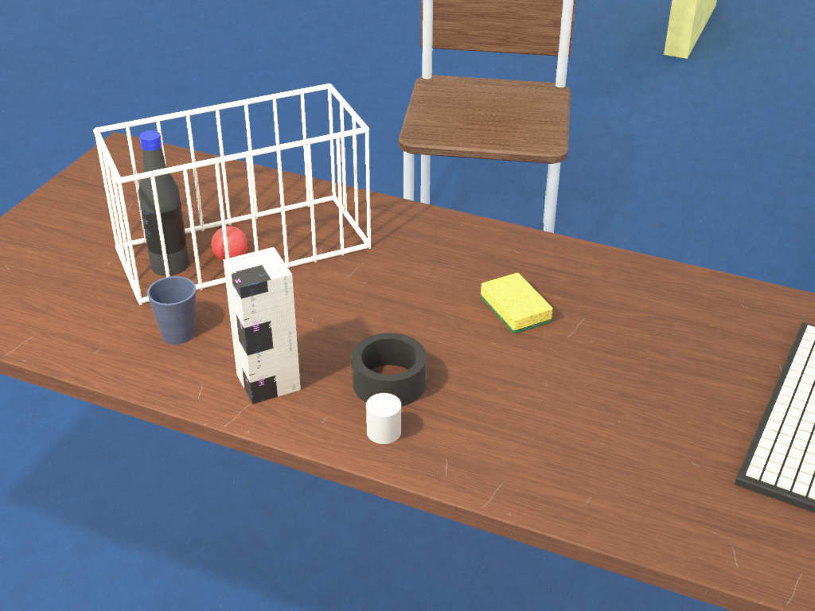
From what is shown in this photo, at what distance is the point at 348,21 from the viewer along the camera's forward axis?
4.638 meters

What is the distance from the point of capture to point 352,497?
8.251ft

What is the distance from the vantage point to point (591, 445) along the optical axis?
1.443 m

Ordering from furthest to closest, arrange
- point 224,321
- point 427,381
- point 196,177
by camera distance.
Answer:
1. point 196,177
2. point 224,321
3. point 427,381

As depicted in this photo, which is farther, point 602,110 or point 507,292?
point 602,110

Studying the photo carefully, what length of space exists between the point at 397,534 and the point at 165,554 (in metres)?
0.500

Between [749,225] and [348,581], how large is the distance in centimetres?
179.7

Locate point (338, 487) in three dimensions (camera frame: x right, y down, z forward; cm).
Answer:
(-15.7, 41.5, 254.0)

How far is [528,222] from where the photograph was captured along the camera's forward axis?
3.424 m

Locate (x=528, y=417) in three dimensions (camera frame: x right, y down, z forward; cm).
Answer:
(16.1, 14.9, 148.4)

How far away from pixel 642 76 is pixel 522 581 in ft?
8.137

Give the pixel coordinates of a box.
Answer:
(263, 324)

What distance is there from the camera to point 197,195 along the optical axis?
5.896 ft

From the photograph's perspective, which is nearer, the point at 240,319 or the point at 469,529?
the point at 240,319

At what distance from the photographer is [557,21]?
119.48 inches

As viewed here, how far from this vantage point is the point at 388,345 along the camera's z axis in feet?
5.075

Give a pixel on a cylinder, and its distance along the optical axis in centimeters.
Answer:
(384,418), 141.5 centimeters

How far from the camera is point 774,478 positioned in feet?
4.504

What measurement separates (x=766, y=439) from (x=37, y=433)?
1842mm
